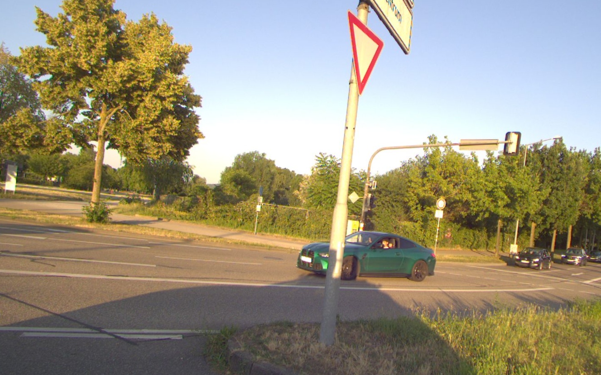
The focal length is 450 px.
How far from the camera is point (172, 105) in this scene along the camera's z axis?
20.6 m

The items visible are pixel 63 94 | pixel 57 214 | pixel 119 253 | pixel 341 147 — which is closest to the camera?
pixel 341 147

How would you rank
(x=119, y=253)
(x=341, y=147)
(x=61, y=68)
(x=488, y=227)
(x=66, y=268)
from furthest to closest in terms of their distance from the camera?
(x=488, y=227)
(x=61, y=68)
(x=119, y=253)
(x=66, y=268)
(x=341, y=147)

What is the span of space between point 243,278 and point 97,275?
306 centimetres

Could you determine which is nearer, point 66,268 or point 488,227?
point 66,268

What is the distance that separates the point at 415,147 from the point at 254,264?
10.6 metres

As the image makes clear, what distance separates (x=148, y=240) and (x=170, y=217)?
1272 cm

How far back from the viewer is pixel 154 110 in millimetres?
19694

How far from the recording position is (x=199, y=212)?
33.3 metres

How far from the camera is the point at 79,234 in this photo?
17487 mm

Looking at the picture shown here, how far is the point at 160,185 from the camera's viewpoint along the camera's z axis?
50.3m

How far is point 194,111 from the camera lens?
23351 mm

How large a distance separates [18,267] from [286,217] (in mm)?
21949

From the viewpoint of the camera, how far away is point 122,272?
9.58m

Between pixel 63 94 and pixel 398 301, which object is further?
pixel 63 94

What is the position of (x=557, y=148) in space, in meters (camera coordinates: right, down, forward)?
(22.65, -3.37, 37.40)

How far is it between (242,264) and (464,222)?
31250 millimetres

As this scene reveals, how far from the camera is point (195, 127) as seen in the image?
23.4 metres

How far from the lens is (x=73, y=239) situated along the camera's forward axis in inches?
604

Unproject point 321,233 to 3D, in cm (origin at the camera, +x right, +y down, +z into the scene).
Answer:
(145, 305, 3033)

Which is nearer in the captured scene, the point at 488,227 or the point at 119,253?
the point at 119,253

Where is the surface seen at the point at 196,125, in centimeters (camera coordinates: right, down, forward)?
(-514, -294, 2352)

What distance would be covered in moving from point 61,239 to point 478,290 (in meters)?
12.9
